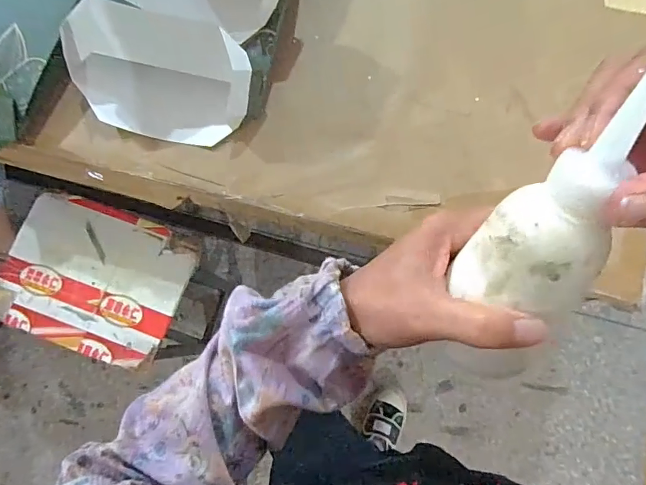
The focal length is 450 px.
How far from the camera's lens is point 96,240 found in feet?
2.525

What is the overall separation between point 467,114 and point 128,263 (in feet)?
1.939

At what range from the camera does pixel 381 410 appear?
3.896 ft

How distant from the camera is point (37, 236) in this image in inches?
30.56

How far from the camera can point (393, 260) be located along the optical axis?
24.1cm

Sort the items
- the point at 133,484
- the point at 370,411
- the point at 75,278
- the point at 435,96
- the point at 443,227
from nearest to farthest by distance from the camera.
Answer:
the point at 443,227 < the point at 133,484 < the point at 435,96 < the point at 75,278 < the point at 370,411

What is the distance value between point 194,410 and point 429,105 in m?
0.526

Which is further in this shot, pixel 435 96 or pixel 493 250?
pixel 435 96

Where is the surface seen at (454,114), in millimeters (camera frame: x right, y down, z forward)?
(188, -183, 639)

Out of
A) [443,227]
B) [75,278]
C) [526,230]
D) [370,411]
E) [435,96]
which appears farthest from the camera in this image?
[370,411]

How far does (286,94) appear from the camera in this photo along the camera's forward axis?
0.656 metres

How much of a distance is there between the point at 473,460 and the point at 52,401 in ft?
3.942

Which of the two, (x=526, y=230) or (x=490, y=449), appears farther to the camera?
(x=490, y=449)

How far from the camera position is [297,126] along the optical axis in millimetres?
650

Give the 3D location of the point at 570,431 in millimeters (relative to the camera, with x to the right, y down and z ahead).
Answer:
(690, 524, 1238)

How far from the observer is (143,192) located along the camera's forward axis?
25.39 inches

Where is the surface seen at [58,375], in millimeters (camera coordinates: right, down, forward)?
(-774, 387, 1308)

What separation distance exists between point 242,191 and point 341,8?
315 millimetres

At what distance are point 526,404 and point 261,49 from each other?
1.161 meters

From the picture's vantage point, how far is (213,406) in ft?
0.890

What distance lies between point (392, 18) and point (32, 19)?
50.7 cm

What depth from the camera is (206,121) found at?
0.623m

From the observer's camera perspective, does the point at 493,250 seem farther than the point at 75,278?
No
